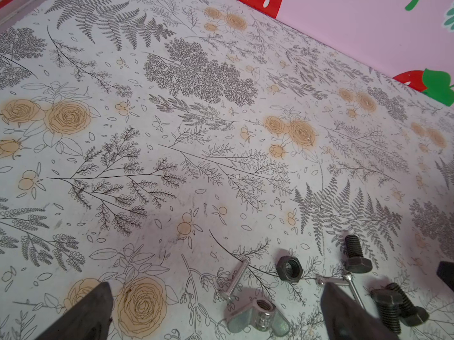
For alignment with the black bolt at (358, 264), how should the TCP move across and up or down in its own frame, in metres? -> 0.135 metres right, then 0.083 metres down.
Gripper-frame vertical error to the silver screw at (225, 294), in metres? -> 0.083 metres down.
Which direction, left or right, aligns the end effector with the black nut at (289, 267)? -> Right.
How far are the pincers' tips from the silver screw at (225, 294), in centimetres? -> 10.0 centimetres.
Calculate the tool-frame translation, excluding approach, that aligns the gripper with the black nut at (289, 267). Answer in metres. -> 0.067 metres right, then 0.086 metres down.
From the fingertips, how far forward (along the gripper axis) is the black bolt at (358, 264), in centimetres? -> 8.3 centimetres.
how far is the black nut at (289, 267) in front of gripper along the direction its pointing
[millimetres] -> 83 millimetres.
